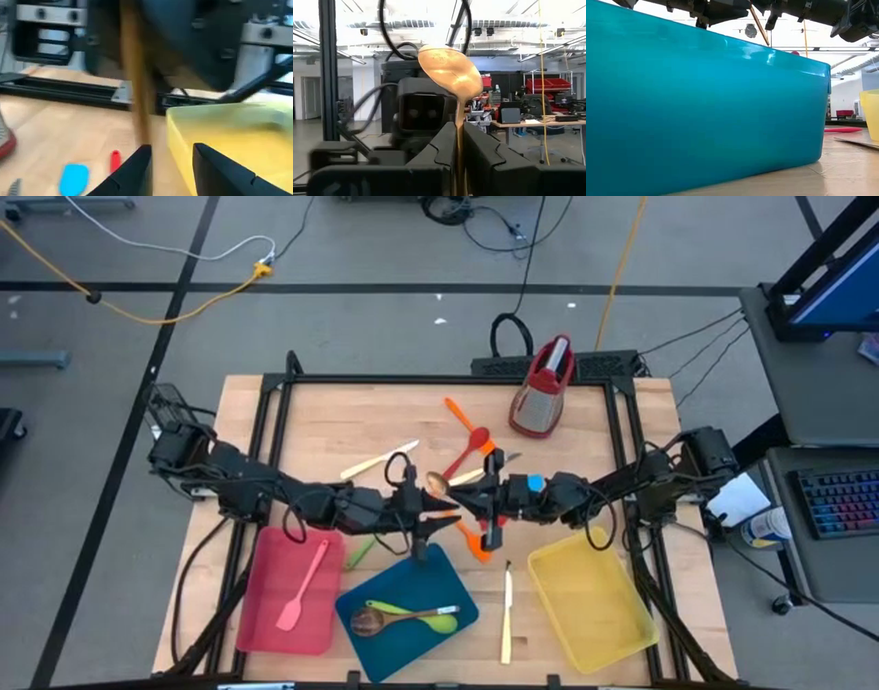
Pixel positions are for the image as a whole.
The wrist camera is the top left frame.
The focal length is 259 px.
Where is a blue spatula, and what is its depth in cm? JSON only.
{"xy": [73, 181], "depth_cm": 38.4}
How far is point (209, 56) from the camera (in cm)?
11.6
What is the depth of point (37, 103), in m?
0.578
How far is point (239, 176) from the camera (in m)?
0.074
